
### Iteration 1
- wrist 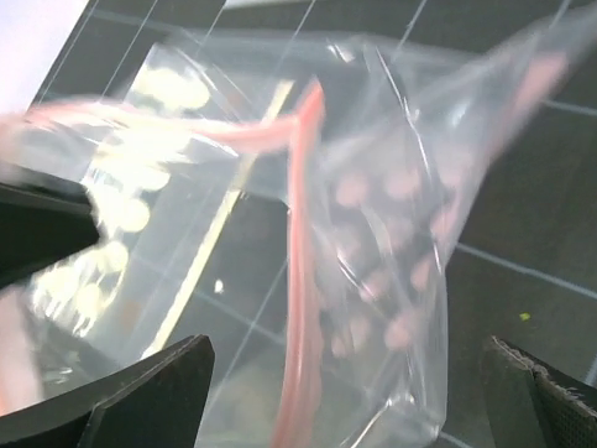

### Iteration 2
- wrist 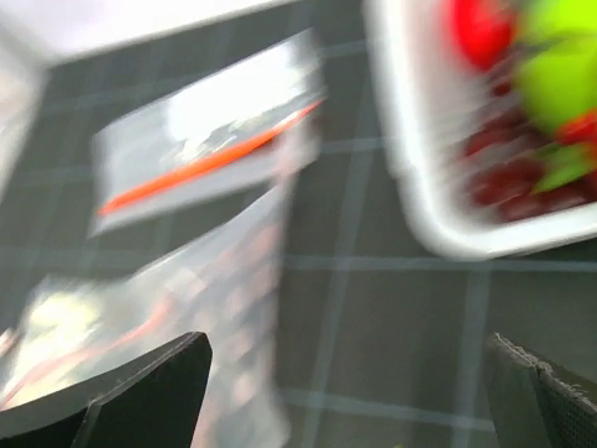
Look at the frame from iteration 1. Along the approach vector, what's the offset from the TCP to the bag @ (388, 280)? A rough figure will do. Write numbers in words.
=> one hundred fifteen millimetres
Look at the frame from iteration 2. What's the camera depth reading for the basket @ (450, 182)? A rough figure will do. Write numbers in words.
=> two hundred seventy millimetres
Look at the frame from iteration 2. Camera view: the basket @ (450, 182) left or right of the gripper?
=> right
